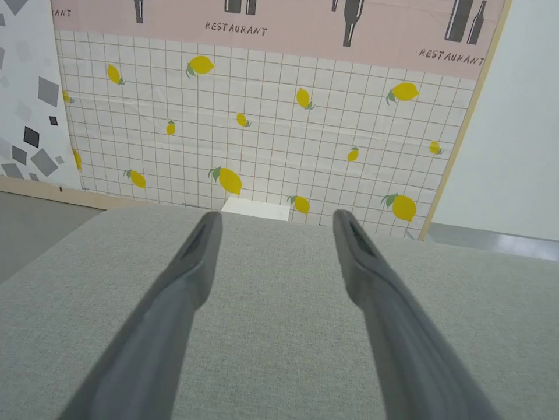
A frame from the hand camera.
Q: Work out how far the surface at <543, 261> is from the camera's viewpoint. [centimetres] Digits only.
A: 46.5
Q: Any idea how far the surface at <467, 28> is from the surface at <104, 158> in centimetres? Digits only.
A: 121.0
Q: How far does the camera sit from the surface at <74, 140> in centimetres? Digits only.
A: 98.5
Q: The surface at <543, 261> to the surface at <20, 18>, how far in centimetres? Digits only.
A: 145.6
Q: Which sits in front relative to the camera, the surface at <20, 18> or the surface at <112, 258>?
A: surface at <112, 258>
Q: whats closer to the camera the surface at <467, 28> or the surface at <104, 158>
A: surface at <467, 28>
